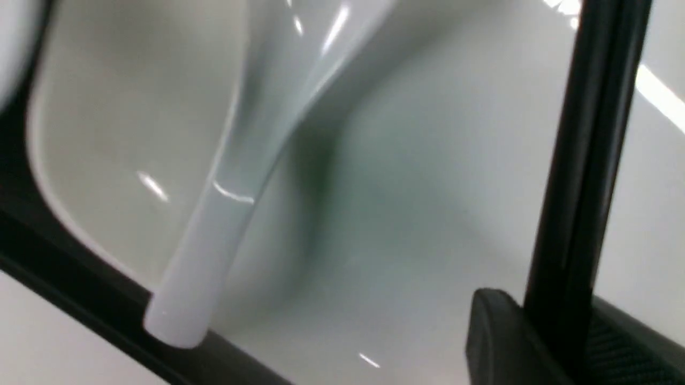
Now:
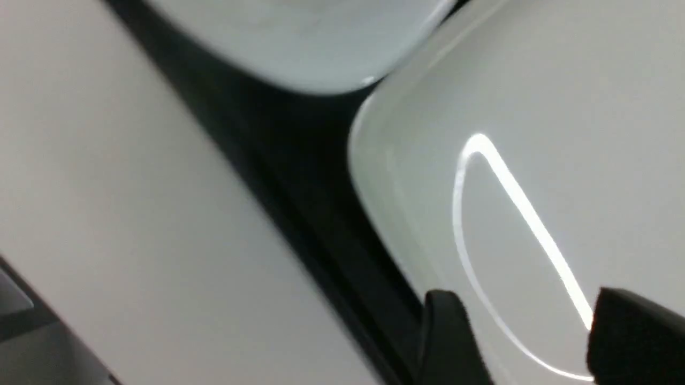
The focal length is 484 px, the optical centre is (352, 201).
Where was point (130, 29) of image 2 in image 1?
out of view
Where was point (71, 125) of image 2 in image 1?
out of view
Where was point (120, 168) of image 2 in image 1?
out of view
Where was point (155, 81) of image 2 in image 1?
out of view
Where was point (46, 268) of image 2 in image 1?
out of view
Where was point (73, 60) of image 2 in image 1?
out of view
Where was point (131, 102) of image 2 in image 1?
out of view
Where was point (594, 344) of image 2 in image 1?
on the gripper
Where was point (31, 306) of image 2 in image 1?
out of view
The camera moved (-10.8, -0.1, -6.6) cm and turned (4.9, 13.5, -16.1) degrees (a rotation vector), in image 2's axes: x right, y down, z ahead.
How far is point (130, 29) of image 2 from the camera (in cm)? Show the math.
In image 1: out of view, so can't triangulate
Estimated depth ≈ 19.9 cm
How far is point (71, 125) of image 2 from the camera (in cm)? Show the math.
In image 1: out of view, so can't triangulate
Estimated depth ≈ 20.3 cm
